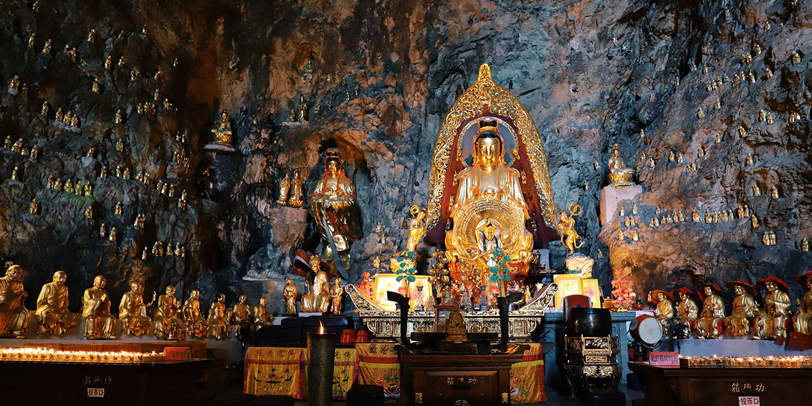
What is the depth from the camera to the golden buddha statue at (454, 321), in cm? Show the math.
Edge pixels: (454, 302), (456, 341)
Actual size across the view ≈ 33.1 cm
Apparent size = √((456 - 454)² + (341 - 302)²) = 39 px
Focal length ≈ 560 px
Distance from the camera = focal length · actual size / apparent size = 560 · 33.1 / 39 = 475.3 cm
